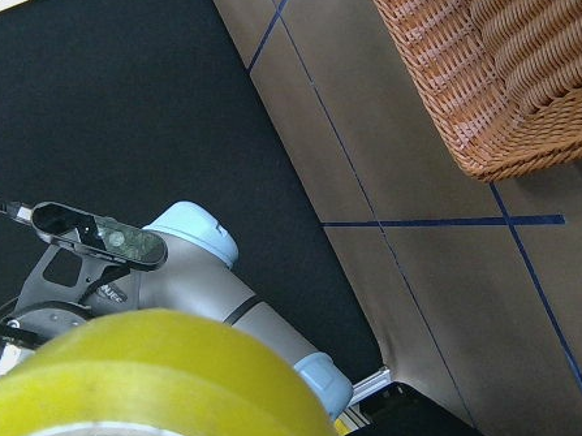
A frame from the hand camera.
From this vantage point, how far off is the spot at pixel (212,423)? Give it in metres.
0.098 m
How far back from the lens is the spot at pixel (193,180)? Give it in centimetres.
141.1 cm
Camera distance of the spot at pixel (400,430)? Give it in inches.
46.5 in
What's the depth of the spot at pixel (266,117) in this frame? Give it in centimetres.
144.3 cm
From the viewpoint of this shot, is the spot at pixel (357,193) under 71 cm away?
no
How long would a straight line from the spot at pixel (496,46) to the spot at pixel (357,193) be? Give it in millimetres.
579 mm
